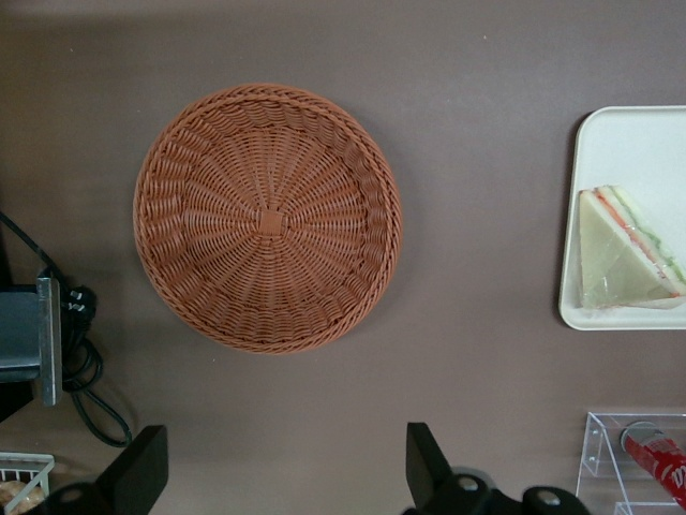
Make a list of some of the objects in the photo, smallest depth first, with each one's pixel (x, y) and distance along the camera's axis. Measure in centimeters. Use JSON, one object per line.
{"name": "white tray", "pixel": [642, 150], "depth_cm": 48.1}
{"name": "wrapped sandwich", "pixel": [624, 262], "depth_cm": 48.7}
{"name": "brown wicker basket", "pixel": [267, 218], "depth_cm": 49.0}
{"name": "red soda can", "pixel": [656, 453], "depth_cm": 52.2}
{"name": "white plastic basket", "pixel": [33, 470], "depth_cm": 56.8}
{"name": "clear acrylic box", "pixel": [610, 482], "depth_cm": 57.6}

